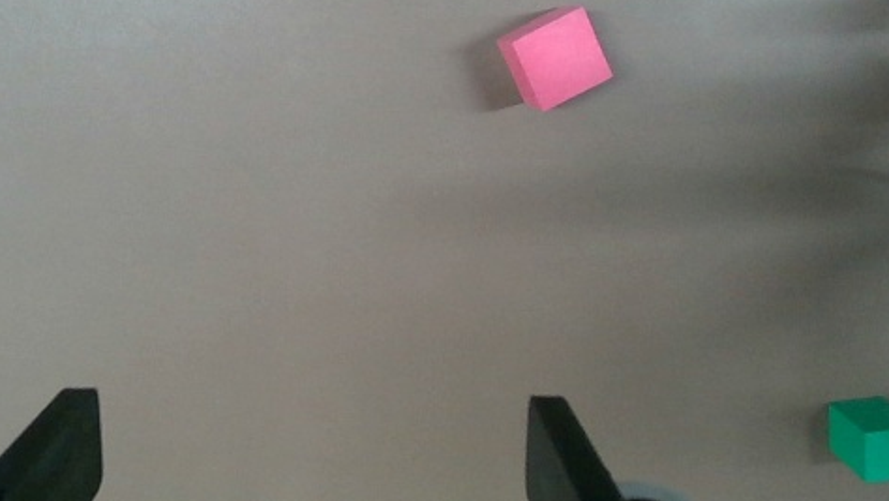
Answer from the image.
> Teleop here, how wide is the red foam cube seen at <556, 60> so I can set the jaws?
approx. 6.6 cm
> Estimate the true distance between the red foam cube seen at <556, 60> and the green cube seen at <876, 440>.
approx. 44.1 cm
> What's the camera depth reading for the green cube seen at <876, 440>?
approx. 62.1 cm
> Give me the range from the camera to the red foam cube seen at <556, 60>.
approx. 54.6 cm
